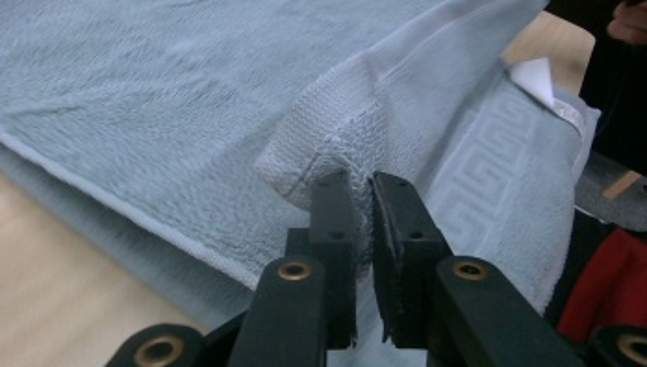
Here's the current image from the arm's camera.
<question>need distance the point at (97, 249) to the point at (460, 206)
A) 13 centimetres
B) 18 centimetres</question>
<answer>B</answer>
<question>need distance the point at (584, 141) to the point at (253, 165)
A) 8 centimetres
B) 14 centimetres
C) 25 centimetres
D) 4 centimetres</question>
<answer>C</answer>
<question>need distance the point at (521, 165) to the point at (117, 132)
A) 11 centimetres
B) 24 centimetres</question>
<answer>B</answer>
